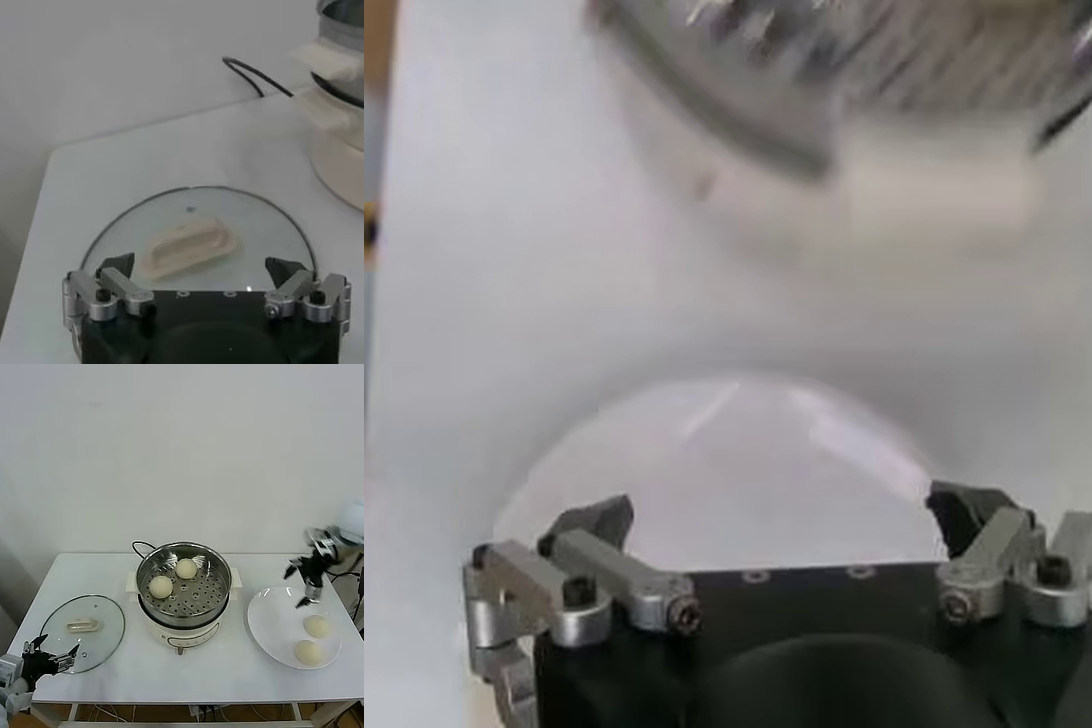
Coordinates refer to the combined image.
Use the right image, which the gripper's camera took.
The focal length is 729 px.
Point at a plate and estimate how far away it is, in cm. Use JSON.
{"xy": [718, 459], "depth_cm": 45.3}
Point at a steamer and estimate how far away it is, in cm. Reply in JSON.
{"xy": [891, 31], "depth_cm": 36.0}
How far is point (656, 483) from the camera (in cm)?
44.8
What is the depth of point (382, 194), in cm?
46.5
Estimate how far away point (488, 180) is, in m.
0.478
